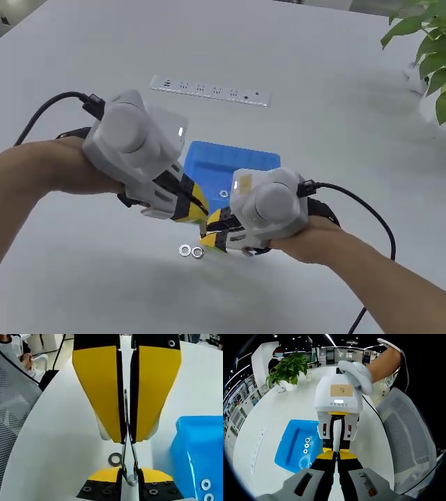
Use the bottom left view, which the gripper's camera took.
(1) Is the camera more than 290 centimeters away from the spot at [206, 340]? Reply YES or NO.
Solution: NO
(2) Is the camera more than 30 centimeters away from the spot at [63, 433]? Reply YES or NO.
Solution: NO
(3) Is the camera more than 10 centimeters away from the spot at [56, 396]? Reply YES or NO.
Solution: YES
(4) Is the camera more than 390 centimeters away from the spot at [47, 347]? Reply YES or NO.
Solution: NO
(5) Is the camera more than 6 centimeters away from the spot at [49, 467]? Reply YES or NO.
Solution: YES
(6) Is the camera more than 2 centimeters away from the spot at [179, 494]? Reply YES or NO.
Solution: YES
